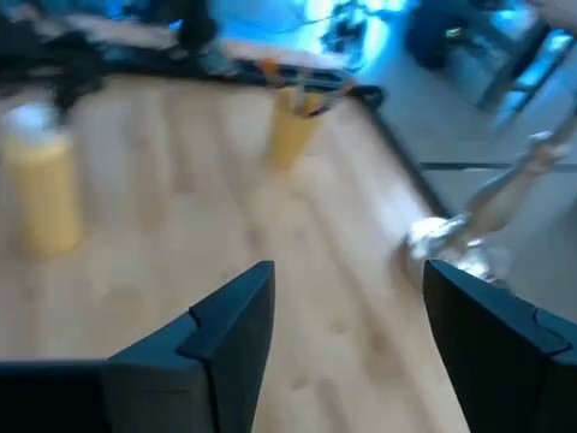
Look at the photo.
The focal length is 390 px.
Prompt: I need to line up with the yellow cup at (39, 152). How far sideways, in cm?
Response: My estimate is 24.9 cm left.

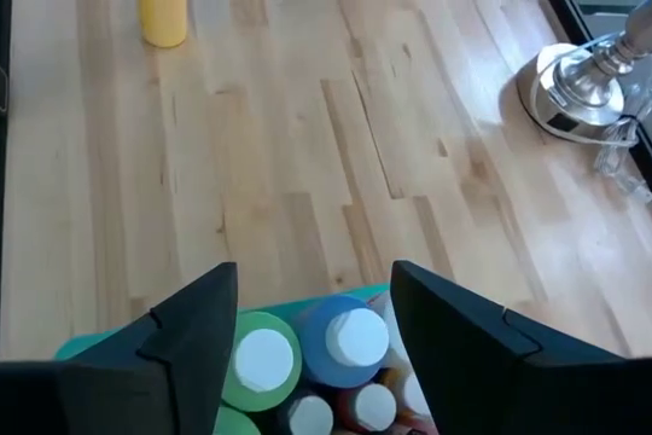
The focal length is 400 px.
Prompt: I need to line up with the bottle at (266, 358). How far sideways, in cm?
Response: My estimate is 2.0 cm left.

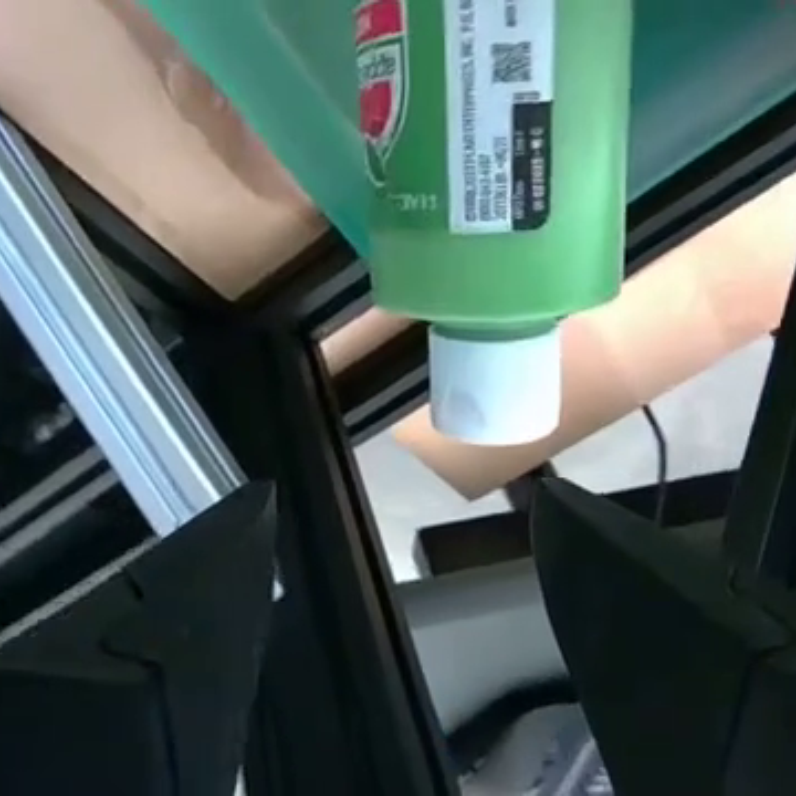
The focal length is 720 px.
Prompt: I need to line up with the green paint bottle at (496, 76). How far sideways, in cm?
Response: My estimate is 1.4 cm right.

